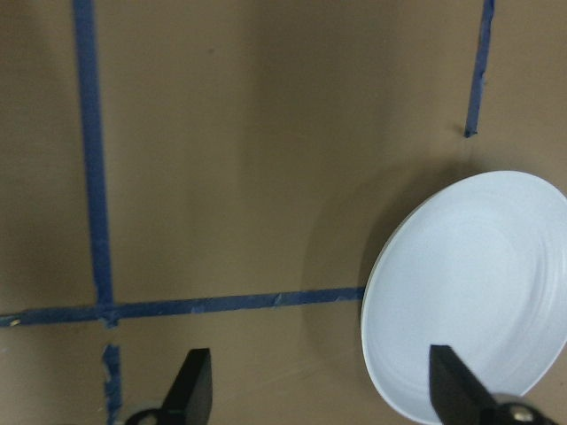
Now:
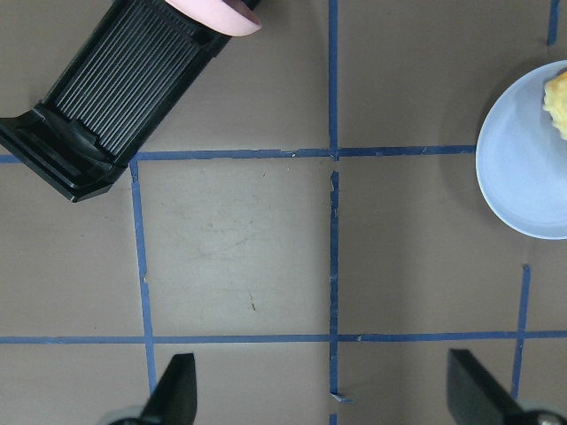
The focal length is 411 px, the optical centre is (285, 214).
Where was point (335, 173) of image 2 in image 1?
[112, 348]
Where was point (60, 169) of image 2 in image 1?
out of view
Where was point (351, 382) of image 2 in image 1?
out of view
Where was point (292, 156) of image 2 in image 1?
[13, 324]
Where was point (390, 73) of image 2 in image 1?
[217, 167]
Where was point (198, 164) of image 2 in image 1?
out of view
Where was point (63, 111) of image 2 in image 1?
out of view
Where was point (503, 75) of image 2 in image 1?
[402, 180]
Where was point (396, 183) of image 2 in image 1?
[229, 356]
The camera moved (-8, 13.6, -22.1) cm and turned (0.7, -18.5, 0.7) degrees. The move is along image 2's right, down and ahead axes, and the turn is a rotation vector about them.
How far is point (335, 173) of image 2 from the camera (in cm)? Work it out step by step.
Same point in image 1: (112, 348)
Lens distortion: small
Corrected for the turn = (112, 348) rotated by (-0.7, 18.5, -0.7) degrees = (255, 344)
Disparity in y = 344 - 173 = 171 px
Pixels from centre = 344 - 214 = 130 px
Depth = (focal length · move down - pixels from centre · move ahead) / disparity = (411 · 13.6 - 130 · (-22.1)) / 171 = (5589.6 - (-2873)) / 171 = 8462.6 / 171 = 49.5 cm
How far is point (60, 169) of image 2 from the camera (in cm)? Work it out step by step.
Same point in image 1: out of view, so can't triangulate
Estimated depth ≈ 42.8 cm
